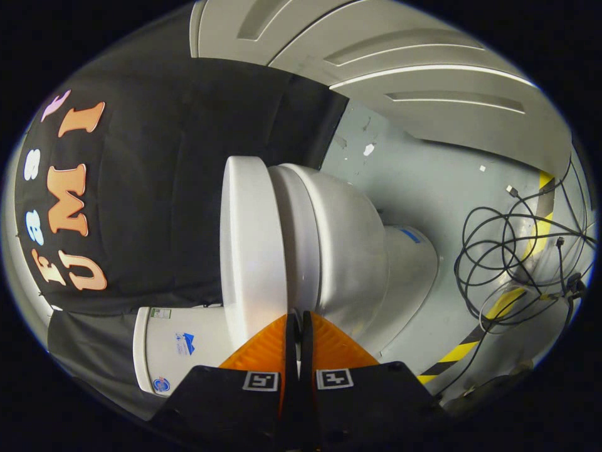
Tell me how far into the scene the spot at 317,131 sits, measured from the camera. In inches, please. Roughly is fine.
about 35 in

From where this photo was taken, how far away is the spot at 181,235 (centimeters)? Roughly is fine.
about 92 cm

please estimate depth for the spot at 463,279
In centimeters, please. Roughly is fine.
about 30 cm

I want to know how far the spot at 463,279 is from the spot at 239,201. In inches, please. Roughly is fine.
about 16 in

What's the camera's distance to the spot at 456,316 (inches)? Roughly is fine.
about 11 in

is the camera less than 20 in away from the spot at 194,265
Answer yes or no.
no

